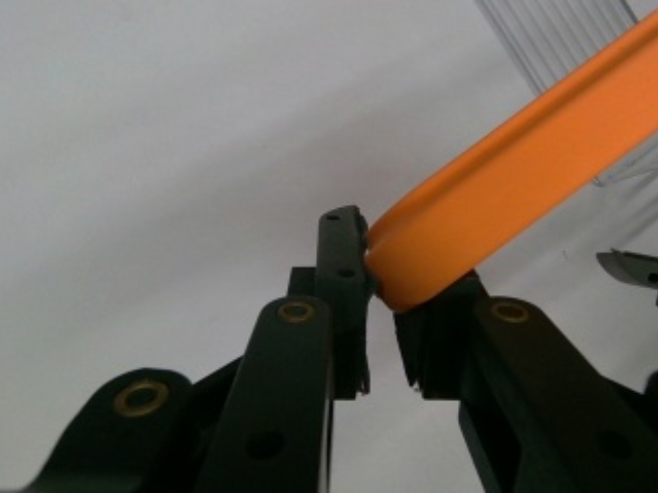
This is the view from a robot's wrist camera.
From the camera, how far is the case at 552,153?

Looks like 83 mm.

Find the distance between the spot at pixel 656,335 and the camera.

I'd say 266 mm.

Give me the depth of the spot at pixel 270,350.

Depth: 67 mm.

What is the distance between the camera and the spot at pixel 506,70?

I'd say 271 mm.

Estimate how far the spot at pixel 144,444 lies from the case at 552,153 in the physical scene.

Looks like 82 mm.

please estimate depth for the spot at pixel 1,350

Depth: 203 mm.

